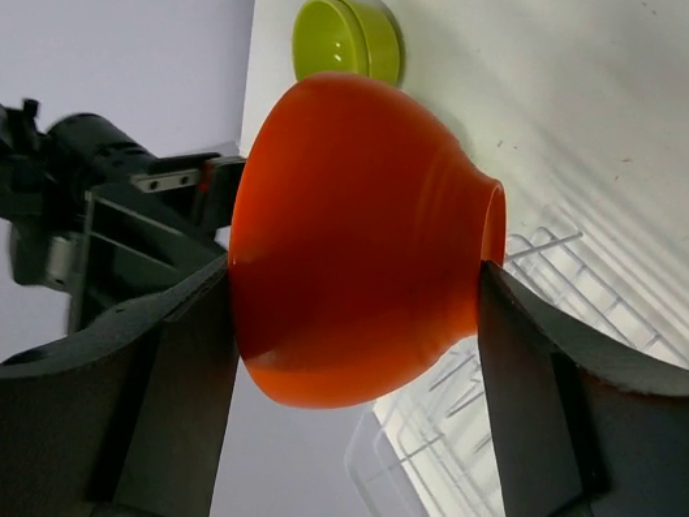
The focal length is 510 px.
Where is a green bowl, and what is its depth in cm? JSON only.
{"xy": [379, 31], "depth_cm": 44.9}
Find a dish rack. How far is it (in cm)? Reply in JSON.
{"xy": [420, 455], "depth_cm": 67.5}
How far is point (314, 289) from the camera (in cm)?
12.4
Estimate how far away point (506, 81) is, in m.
0.39
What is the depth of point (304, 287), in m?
0.12
